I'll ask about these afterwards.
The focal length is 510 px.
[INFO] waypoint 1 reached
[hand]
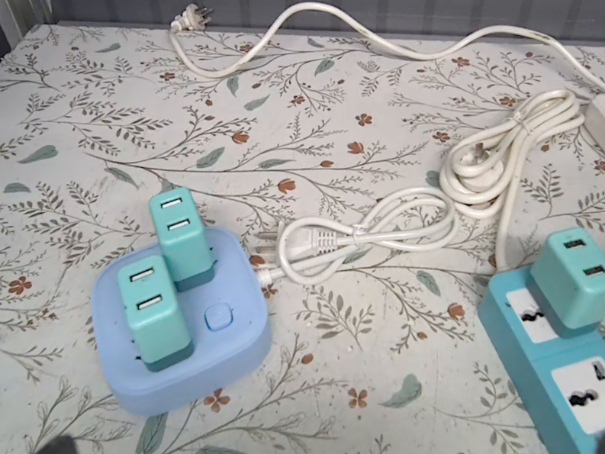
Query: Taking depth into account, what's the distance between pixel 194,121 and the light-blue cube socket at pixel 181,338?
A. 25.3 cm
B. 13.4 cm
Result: A. 25.3 cm
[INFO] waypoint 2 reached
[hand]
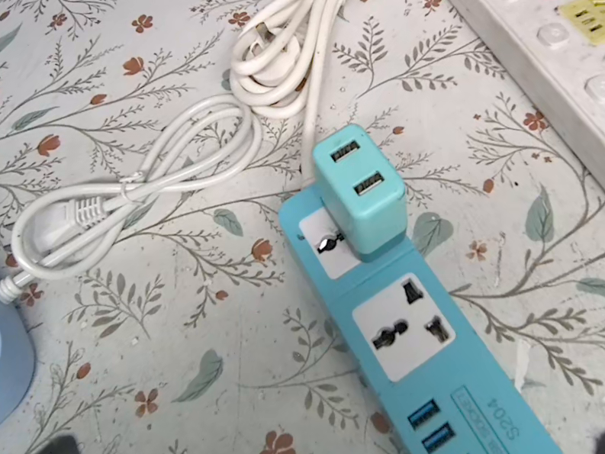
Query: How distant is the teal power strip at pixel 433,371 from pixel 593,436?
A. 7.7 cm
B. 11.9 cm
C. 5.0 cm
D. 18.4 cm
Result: A. 7.7 cm
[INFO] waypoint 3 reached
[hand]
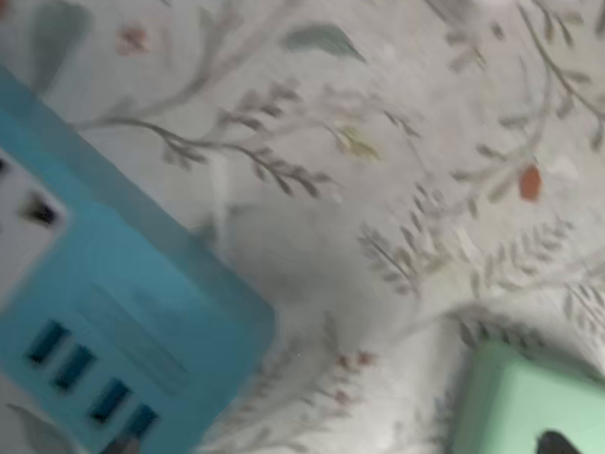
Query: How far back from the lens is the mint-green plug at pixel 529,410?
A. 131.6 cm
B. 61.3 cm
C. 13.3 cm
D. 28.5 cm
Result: C. 13.3 cm
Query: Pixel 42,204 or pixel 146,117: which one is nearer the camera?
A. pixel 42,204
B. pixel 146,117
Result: A. pixel 42,204
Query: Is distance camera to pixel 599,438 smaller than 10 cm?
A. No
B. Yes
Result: A. No
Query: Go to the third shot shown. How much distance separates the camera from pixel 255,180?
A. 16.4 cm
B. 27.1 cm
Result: A. 16.4 cm
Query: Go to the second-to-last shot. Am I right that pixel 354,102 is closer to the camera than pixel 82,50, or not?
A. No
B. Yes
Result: B. Yes
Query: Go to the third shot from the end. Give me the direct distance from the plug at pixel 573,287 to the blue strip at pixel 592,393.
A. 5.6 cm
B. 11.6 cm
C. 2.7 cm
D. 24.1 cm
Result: A. 5.6 cm
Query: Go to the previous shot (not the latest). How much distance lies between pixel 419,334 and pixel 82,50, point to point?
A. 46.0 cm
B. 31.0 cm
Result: B. 31.0 cm
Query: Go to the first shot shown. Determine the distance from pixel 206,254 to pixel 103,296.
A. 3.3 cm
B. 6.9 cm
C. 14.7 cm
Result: B. 6.9 cm
